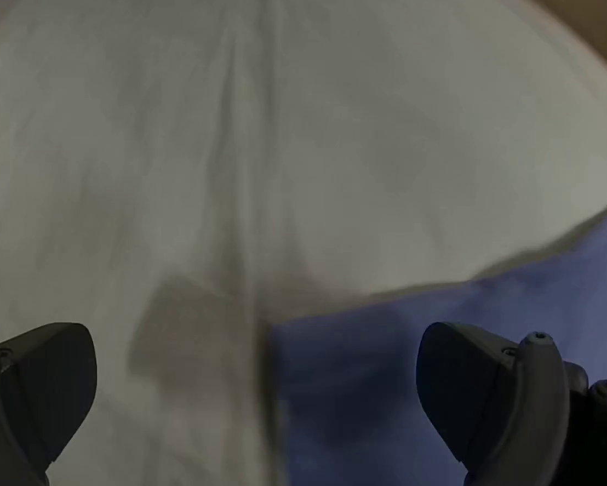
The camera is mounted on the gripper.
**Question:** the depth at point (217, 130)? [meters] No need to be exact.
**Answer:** 0.15 m

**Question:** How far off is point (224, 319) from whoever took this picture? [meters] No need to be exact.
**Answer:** 0.11 m

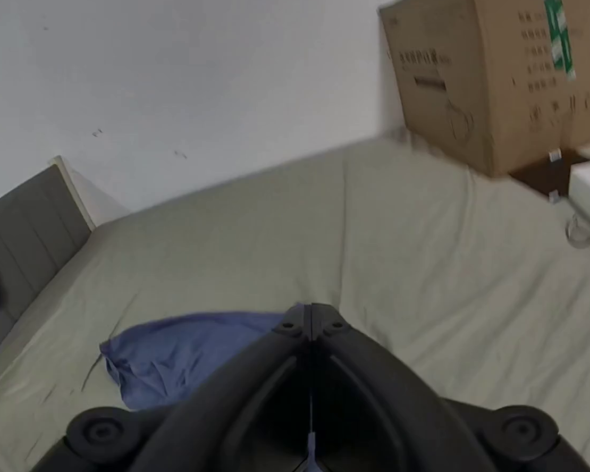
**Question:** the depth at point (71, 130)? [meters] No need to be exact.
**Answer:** 1.05 m

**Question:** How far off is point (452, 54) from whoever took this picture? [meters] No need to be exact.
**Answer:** 0.59 m

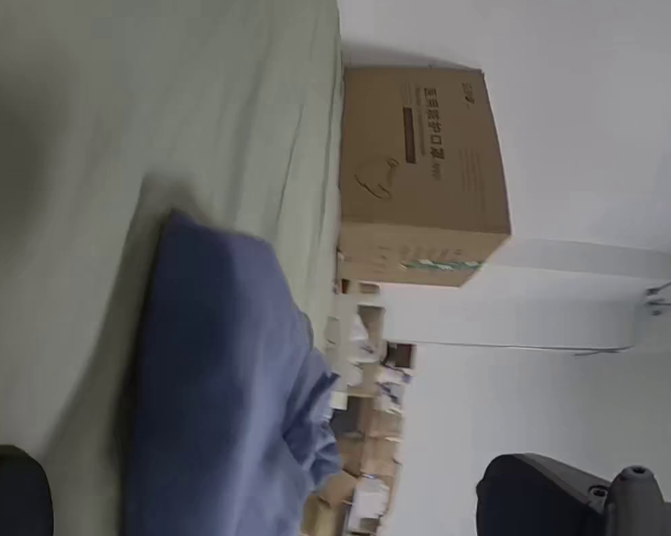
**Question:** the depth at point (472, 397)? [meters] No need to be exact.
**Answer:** 3.30 m

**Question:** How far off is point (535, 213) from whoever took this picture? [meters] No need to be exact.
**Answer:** 2.08 m

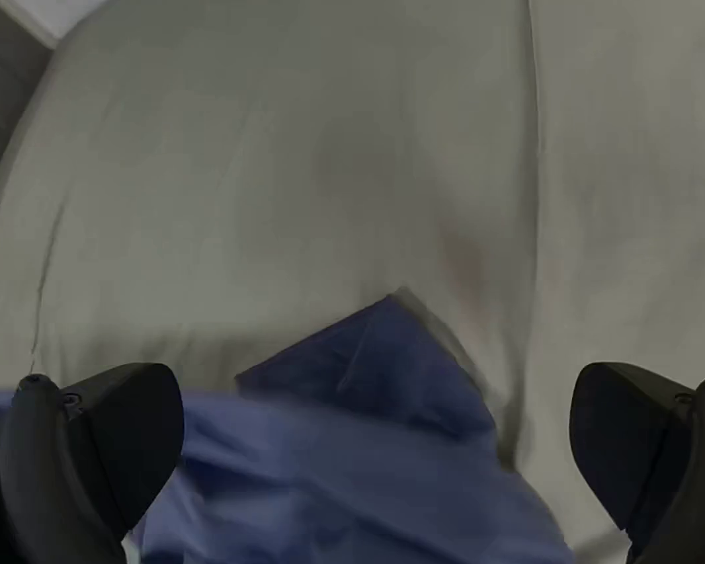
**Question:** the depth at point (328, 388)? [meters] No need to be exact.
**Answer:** 0.19 m

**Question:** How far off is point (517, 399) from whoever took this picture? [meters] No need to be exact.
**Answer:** 0.16 m

